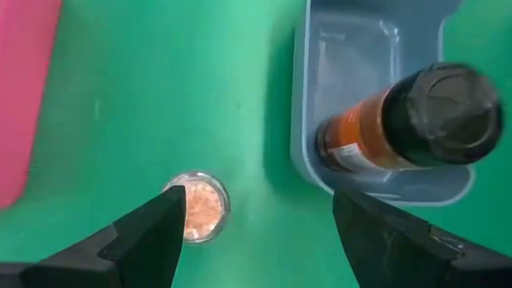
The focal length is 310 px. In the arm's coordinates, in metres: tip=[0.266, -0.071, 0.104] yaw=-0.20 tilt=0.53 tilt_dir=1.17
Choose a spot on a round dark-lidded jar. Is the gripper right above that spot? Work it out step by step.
Round dark-lidded jar: at (411, 121)
Spot straight below the gripper: (229, 197)
Gap right in the picture ≈ 0.064 m
Gap up in the picture ≈ 0.030 m
Picture right, in the arm's axes = (cos(yaw), sin(yaw)) = (cos(-0.20), sin(-0.20)) = (0.980, -0.199)
Picture up, in the arm's axes = (-sin(yaw), cos(yaw)) = (0.199, 0.980)
Move = gap right × picture right + gap up × picture up = 0.064 × (0.980, -0.199) + 0.030 × (0.199, 0.980) = (0.069, 0.017) m
New position = tip + move = (0.266, -0.071) + (0.069, 0.017) = (0.335, -0.054) m
Distance to move = √(0.069² + 0.017²) = 0.071 m
Lined up (within 0.02 m)? 0.071 ≥ 0.02, so no
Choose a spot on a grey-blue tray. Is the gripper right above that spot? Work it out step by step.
Grey-blue tray: at (325, 83)
Spot straight below the gripper: (229, 197)
Gap right in the picture ≈ 0.073 m
Gap up in the picture ≈ 0.085 m
Picture right, in the arm's axes = (cos(yaw), sin(yaw)) = (cos(-0.20), sin(-0.20)) = (0.980, -0.199)
Picture up, in the arm's axes = (-sin(yaw), cos(yaw)) = (0.199, 0.980)
Move = gap right × picture right + gap up × picture up = 0.073 × (0.980, -0.199) + 0.085 × (0.199, 0.980) = (0.088, 0.069) m
New position = tip + move = (0.266, -0.071) + (0.088, 0.069) = (0.354, -0.002) m
Distance to move = √(0.088² + 0.069²) = 0.112 m
Lined up (within 0.02 m)? 0.112 ≥ 0.02, so no
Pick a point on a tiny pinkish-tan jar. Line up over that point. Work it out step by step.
Tiny pinkish-tan jar: at (199, 206)
Spot straight below the gripper: (229, 197)
Gap right in the picture ≈ -0.022 m
Gap up in the picture ≈ -0.004 m
Picture right, in the arm's axes = (cos(yaw), sin(yaw)) = (cos(-0.20), sin(-0.20)) = (0.980, -0.199)
Picture up, in the arm's axes = (-sin(yaw), cos(yaw)) = (0.199, 0.980)
Move = gap right × picture right + gap up × picture up = -0.022 × (0.980, -0.199) + (-0.004) × (0.199, 0.980) = (-0.022, 0.000) m
New position = tip + move = (0.266, -0.071) + (-0.022, 0.000) = (0.244, -0.071) m
Distance to move = √((-0.022)² + 0.000²) = 0.022 m
Lined up before moving (within 0.02 m)? 0.022 ≥ 0.02, so no
